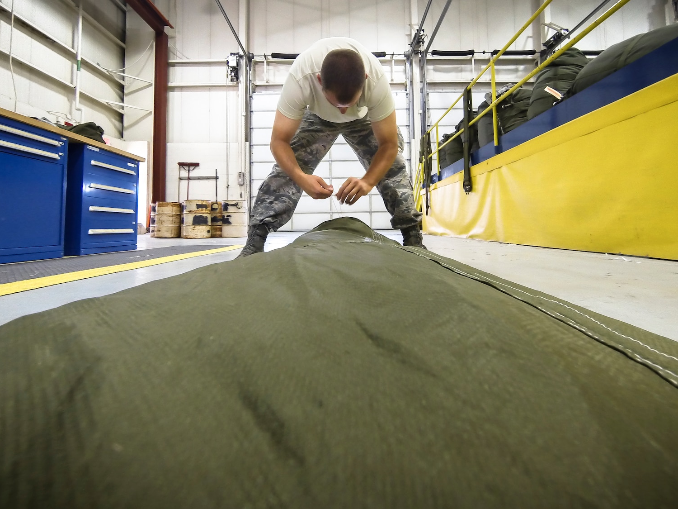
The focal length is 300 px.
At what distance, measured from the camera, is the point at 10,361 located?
347 millimetres

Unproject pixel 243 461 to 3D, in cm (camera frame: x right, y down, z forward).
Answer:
(-8, 17, 26)

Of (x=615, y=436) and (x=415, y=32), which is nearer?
(x=615, y=436)

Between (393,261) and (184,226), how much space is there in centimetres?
619

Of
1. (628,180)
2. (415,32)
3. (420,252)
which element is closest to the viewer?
(420,252)

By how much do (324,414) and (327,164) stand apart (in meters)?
7.89

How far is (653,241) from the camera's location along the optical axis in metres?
1.85

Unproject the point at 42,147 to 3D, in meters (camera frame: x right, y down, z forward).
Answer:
(-2.37, -0.86, 2.53)

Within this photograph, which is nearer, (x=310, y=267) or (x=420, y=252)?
(x=310, y=267)

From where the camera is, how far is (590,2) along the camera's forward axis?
27.4 feet

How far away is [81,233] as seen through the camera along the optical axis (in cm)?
289

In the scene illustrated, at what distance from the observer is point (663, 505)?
23cm

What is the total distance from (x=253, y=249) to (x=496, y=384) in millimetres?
1734

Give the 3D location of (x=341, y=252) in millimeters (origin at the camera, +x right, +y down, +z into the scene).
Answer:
(12, -6, 888)

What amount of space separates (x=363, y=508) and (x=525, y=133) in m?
3.63

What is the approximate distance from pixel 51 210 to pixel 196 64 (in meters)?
7.41

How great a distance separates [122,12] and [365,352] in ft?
36.8

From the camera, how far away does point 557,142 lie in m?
2.55

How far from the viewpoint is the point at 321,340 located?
0.41m

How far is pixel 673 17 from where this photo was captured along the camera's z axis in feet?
25.7

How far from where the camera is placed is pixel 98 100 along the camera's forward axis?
283 inches

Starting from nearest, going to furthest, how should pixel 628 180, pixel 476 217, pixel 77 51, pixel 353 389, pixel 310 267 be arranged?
pixel 353 389 → pixel 310 267 → pixel 628 180 → pixel 476 217 → pixel 77 51

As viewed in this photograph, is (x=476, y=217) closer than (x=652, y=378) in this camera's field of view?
No
